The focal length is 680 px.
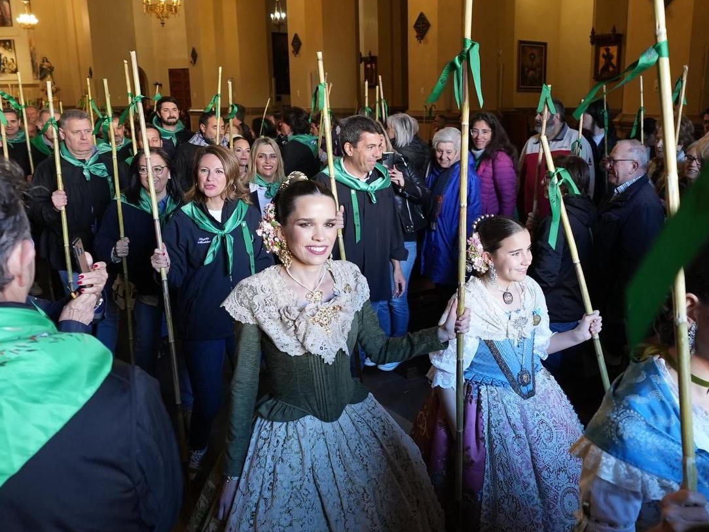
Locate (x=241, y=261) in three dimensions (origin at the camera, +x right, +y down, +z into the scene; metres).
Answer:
(-0.57, -0.02, 3.59)

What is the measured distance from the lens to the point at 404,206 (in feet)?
16.5

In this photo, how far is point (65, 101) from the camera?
20927 millimetres

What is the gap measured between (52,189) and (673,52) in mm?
6540

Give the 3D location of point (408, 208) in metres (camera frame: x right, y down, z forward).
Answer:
(0.41, -0.42, 5.03)

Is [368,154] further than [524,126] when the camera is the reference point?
No

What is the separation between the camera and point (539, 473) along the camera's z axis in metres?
2.56

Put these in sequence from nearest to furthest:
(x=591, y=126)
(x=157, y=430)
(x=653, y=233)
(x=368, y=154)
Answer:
(x=157, y=430) → (x=653, y=233) → (x=368, y=154) → (x=591, y=126)

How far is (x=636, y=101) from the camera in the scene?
7.84m

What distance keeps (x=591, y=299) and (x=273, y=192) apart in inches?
93.0

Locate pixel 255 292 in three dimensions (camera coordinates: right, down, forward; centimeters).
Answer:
(-32, 9, 233)

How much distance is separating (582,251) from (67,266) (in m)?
2.95

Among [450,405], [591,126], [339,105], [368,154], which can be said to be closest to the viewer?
[450,405]

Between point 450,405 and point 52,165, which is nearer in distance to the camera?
point 450,405

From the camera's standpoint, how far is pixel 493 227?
2.71 metres

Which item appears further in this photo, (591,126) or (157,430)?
(591,126)

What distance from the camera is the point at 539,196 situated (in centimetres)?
451

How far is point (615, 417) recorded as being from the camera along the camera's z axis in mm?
1362

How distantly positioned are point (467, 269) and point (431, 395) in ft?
2.76

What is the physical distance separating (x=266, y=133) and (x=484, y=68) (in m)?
4.05

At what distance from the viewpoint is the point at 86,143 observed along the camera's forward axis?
188 inches

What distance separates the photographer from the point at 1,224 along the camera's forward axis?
1.37 meters

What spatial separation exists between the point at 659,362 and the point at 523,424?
1.27m
